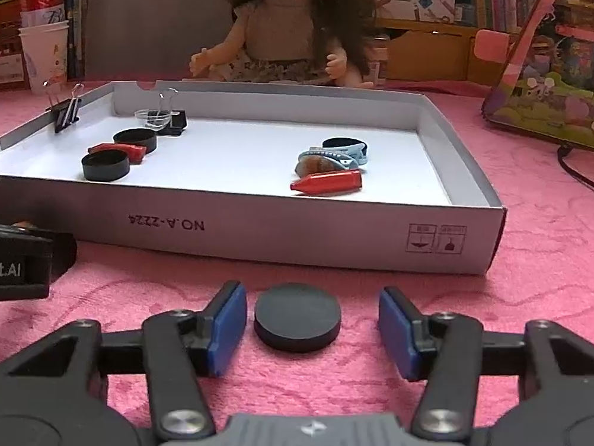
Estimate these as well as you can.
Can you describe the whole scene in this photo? A gripper with blue-tipped fingers is positioned around a black disc on a pink patterned cloth. Behind the disc is a shallow white box holding small items such as black round pieces, red objects and a binder clip. In the background there is a doll with long dark hair, a paper cup and a colorful item on the right.
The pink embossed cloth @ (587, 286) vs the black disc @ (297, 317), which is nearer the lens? the black disc
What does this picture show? It shows a gripper's open fingers on either side of a black disc on a pink cloth, in front of a shallow white box of small objects.
